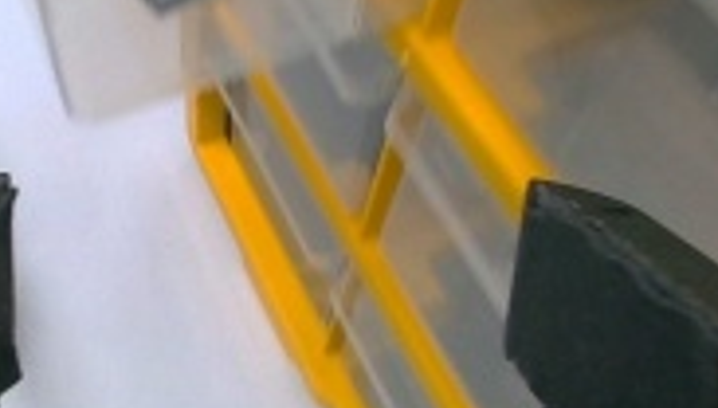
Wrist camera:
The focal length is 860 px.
Between point column 586, row 323 and point column 190, row 147, the lens is nearest to point column 586, row 323.
The z-distance from the camera to point column 166, row 300 is 15.5 inches.
Going straight from point column 429, row 33 to point column 339, row 264 covers 4.5 inches.
The camera is separated from point column 429, row 33 by 8.4 inches.
By my estimate, point column 339, row 264 is 12.0 inches from the camera.
